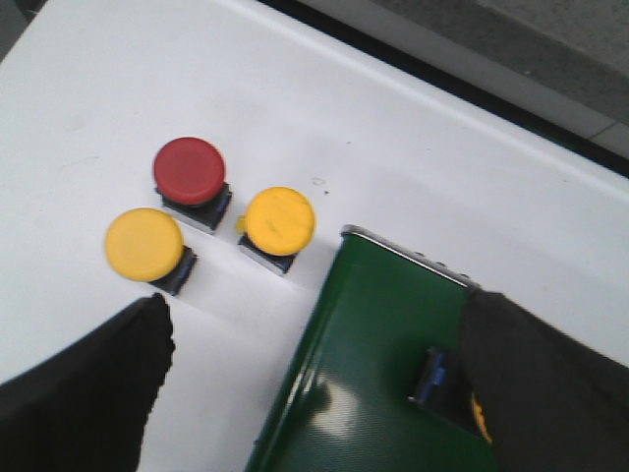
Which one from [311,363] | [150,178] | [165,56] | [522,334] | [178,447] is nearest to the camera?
[522,334]

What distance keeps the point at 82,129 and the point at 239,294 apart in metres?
0.156

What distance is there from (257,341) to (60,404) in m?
0.246

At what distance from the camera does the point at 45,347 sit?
292 millimetres

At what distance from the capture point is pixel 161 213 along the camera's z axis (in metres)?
0.253

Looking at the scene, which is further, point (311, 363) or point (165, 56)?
point (165, 56)

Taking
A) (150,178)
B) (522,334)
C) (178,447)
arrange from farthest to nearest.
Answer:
(150,178) > (178,447) > (522,334)

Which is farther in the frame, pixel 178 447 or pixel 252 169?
pixel 252 169

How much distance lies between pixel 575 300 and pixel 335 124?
21.8 cm

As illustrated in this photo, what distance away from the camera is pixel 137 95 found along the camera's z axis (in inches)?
13.56

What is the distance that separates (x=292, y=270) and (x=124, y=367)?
0.781ft

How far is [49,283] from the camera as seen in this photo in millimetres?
302

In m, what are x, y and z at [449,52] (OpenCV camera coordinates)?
(0.102, -0.122, 0.366)

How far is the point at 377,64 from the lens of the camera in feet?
1.265

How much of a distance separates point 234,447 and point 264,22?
30.3 cm

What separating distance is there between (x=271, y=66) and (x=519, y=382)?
322mm

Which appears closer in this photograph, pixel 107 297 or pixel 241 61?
pixel 107 297

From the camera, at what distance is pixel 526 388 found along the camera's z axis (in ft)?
0.283

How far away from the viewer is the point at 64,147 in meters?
0.326

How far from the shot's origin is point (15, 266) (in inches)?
11.87

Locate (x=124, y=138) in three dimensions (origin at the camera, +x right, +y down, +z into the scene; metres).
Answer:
(-0.132, -0.052, 0.334)

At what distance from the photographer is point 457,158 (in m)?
0.373

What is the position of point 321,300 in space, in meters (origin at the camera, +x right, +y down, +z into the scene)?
(0.004, 0.047, 0.262)
